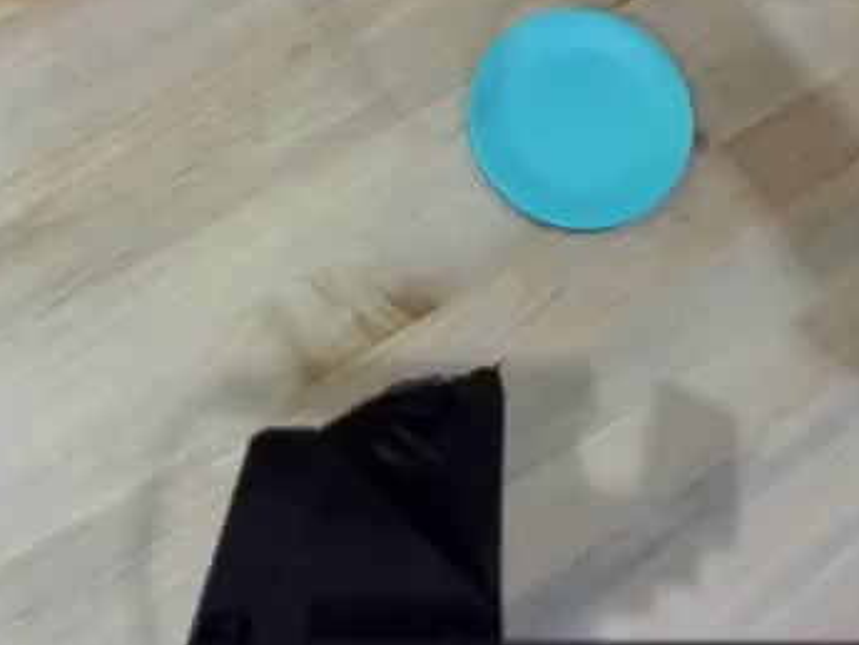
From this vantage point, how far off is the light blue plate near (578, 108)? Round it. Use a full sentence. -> The light blue plate near (578, 108) appears at a camera distance of 46 cm.
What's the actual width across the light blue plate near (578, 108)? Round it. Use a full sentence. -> Width-wise, the light blue plate near (578, 108) comes in at 11 cm.
